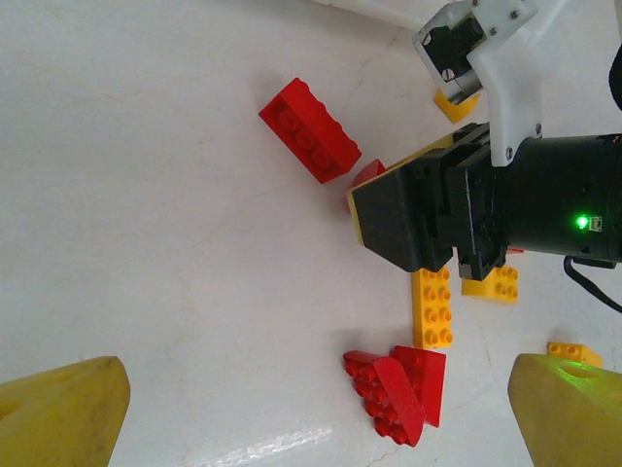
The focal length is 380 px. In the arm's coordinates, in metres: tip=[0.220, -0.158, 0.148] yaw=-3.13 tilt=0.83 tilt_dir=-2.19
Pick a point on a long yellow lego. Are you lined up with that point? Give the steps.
Long yellow lego: pixel (431, 286)
Spot straight below the gripper: (181, 340)
Offset right in the image ~ 0.183 m
Offset up in the image ~ 0.032 m
Image right, in the arm's axes = (cos(yaw), sin(yaw)) = (cos(-3.13), sin(-3.13)) = (-1.000, -0.012)
Image up, in the arm's axes = (-sin(yaw), cos(yaw)) = (0.012, -1.000)
Move = offset right * image right + offset up * image up = 0.183 * (-1.000, -0.012) + 0.032 * (0.012, -1.000) = (-0.183, -0.034) m
Goal = tip + move = (0.220, -0.158) + (-0.183, -0.034) = (0.037, -0.192) m
Length of the move = sqrt((-0.183)**2 + (-0.034)**2) = 0.186 m
Lined up (within 0.02 m)? 0.186 >= 0.02, so no
